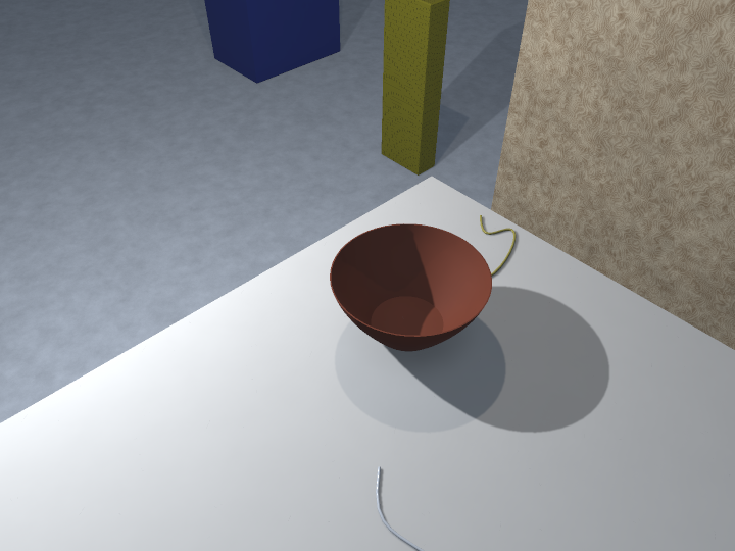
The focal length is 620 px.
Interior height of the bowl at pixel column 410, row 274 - 8.9 cm
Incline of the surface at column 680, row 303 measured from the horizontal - 90°
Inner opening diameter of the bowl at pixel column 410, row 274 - 20.1 cm
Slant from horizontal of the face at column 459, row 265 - 62°
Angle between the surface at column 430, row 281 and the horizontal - 55°
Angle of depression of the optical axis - 44°
